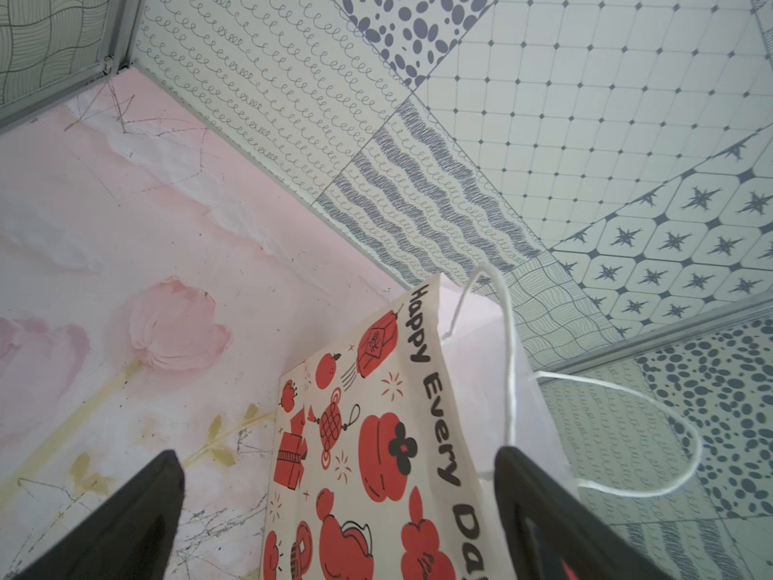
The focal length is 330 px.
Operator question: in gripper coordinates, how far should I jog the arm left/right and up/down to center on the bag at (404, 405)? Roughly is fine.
Right: 5 centimeters / down: 9 centimeters
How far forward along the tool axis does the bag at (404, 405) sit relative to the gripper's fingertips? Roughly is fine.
11 centimeters
